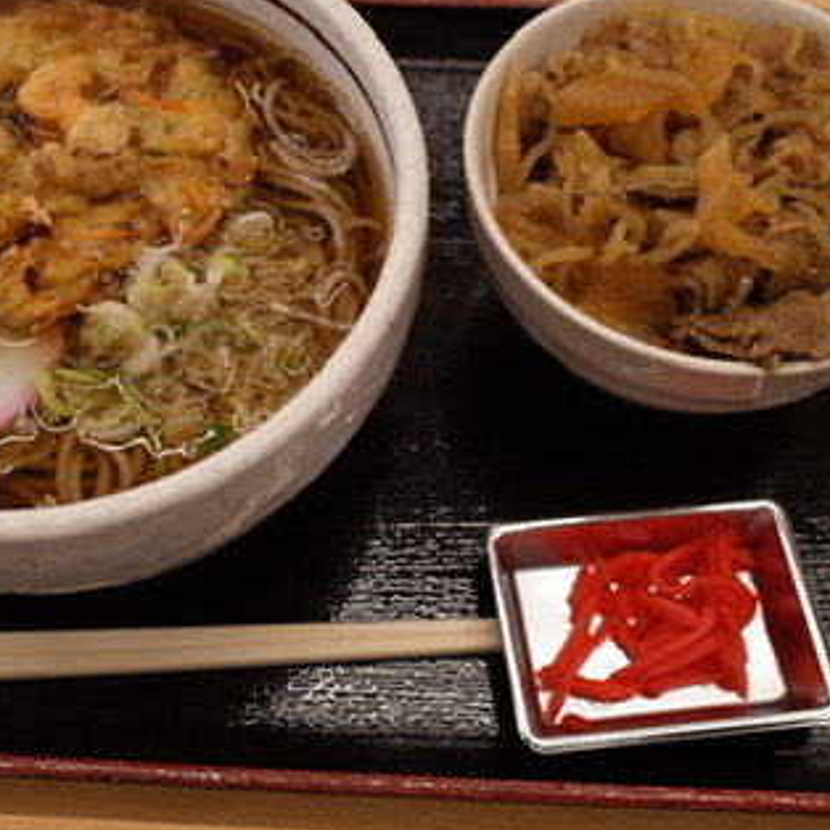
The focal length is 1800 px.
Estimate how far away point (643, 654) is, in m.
0.442
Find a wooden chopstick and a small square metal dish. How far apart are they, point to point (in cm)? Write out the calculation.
Wooden chopstick: pixel (59, 651), depth ≈ 43.5 cm
Small square metal dish: pixel (685, 648), depth ≈ 44.0 cm
Gap in the image plane ≈ 15.3 cm
Depth gap = 44.0 - 43.5 = 0.5 cm
Distance = √(gap in the image plane² + depth gap²) = √(15.3² + 0.5²) = 15.3 cm
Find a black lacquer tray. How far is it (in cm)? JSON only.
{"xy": [397, 561], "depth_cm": 46.0}
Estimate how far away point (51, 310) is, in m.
0.443
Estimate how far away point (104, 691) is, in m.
0.440
